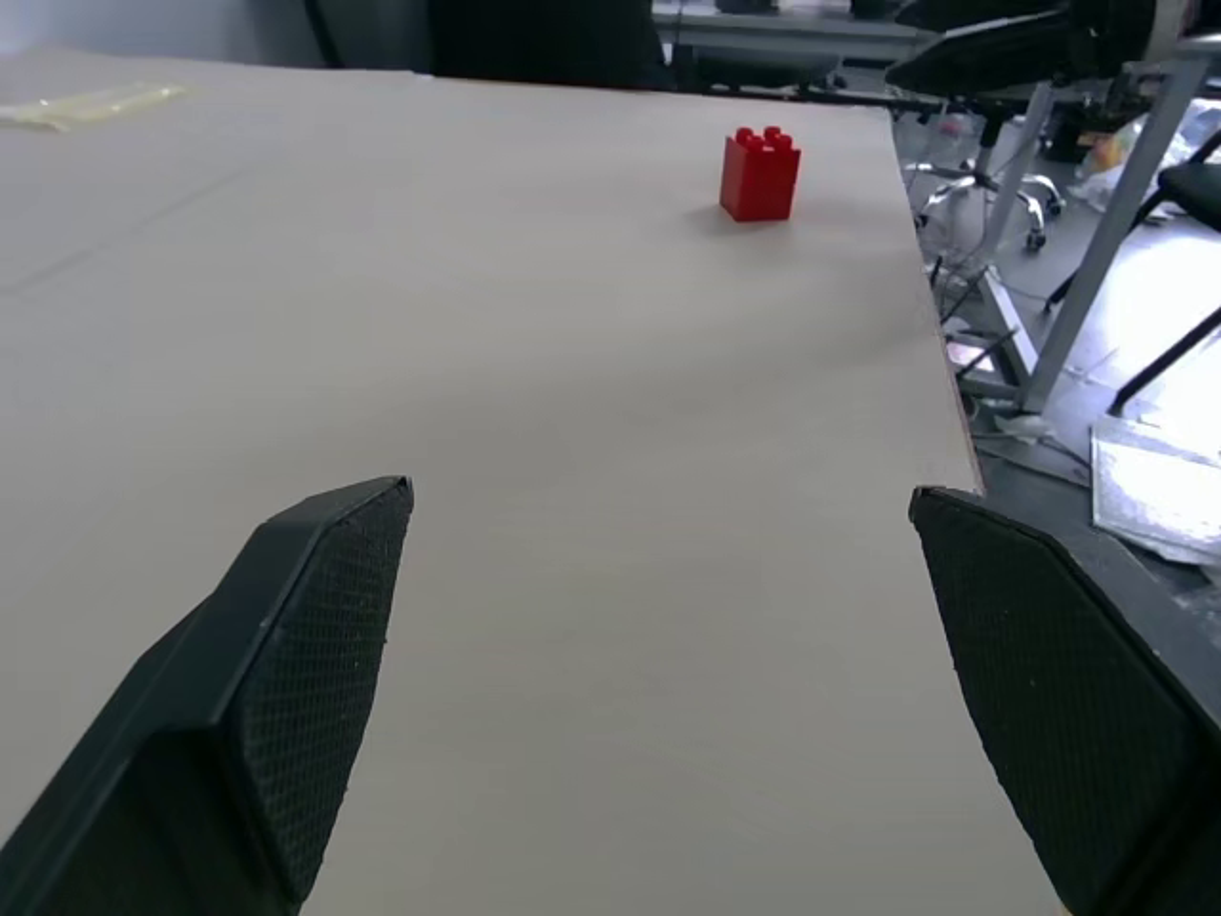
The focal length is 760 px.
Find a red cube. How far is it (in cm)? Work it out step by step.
Pixel: (760, 163)
Edges: (755, 220), (765, 129)
Apparent size = √((765 − 755)² + (220 − 129)²) = 92 px
Physical size ≈ 5.0 cm
Distance = focal length × physical size ÷ apparent size = 760 × 5.0 ÷ 92 = 41.3 cm
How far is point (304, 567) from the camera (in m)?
0.071
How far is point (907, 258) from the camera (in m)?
0.386
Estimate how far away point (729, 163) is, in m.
0.434
